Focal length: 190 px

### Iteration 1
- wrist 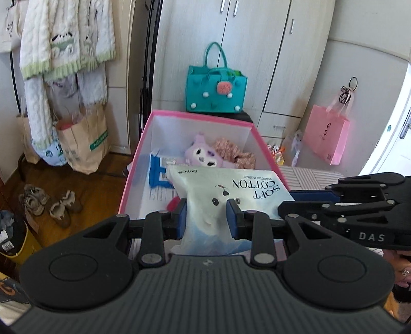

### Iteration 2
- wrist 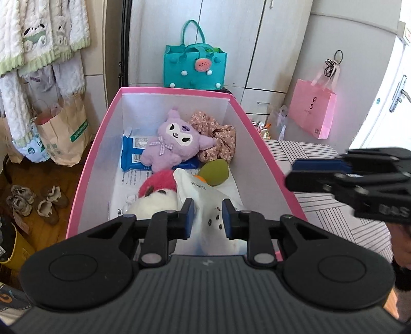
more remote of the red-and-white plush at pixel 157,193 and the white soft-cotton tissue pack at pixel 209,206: The red-and-white plush.
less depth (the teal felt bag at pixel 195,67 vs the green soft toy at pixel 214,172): The green soft toy.
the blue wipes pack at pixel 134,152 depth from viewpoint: 12.2 in.
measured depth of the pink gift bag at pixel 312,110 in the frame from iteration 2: 36.1 in.
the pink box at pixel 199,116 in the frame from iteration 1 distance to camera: 14.1 in.
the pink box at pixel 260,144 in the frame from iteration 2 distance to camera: 9.6 in.
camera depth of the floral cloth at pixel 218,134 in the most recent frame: 12.5 in.
